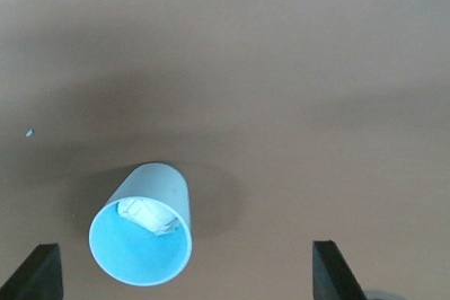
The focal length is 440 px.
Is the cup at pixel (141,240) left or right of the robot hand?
left

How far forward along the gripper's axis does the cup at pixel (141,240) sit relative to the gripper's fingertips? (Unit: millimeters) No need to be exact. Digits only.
200

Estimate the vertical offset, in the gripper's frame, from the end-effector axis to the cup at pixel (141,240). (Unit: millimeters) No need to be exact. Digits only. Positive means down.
93

